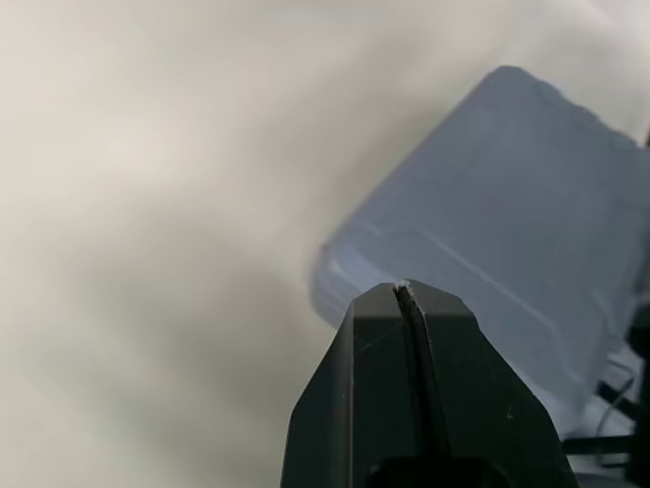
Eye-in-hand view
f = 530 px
the depth at the point at (522, 433), in inches? No need to be exact. Leave out the unit.
=> 2
Distance from the point at (444, 377) to the point at (264, 252), in inches? No need to be exact. Leave out the unit.
=> 7
Find the distance between the point at (389, 299) and the camera. Use inches. No need to be exact. Leave out the unit.
=> 3
